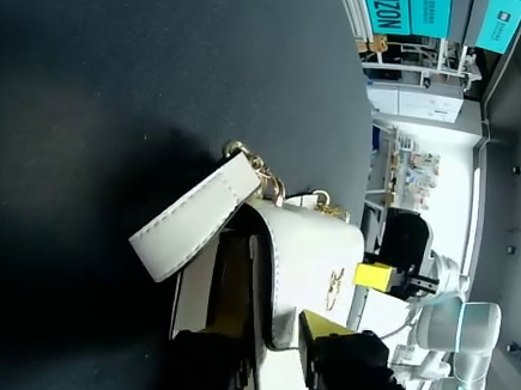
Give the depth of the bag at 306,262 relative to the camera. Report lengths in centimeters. The camera is 13.0 centimeters from the bag at 306,262.
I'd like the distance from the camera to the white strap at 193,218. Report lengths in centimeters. The depth is 8.3 centimeters.
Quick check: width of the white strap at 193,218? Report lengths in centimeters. Looks like 1.7 centimeters.
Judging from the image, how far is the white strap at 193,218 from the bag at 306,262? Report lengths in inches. I'd say 2.7 inches.
